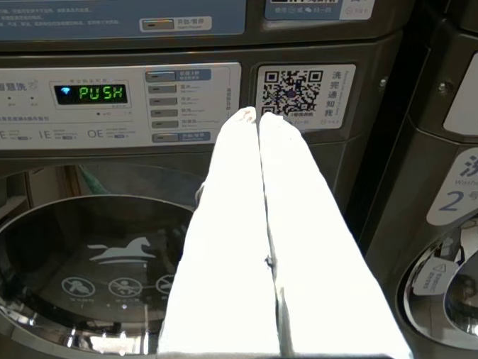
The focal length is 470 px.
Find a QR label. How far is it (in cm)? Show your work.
Pixel: (303, 95)
Edges: (255, 99), (348, 97)
Span in pixels = sqrt((348 - 255)^2 + (99 - 97)^2) = 93 px
True span ≈ 10.2 cm
Depth = focal length * true span / span in pixels = 470 * 10.2 / 93 = 51.5 cm
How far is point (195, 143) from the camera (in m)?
0.530
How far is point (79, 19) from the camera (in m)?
0.413
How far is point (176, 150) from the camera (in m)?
0.535
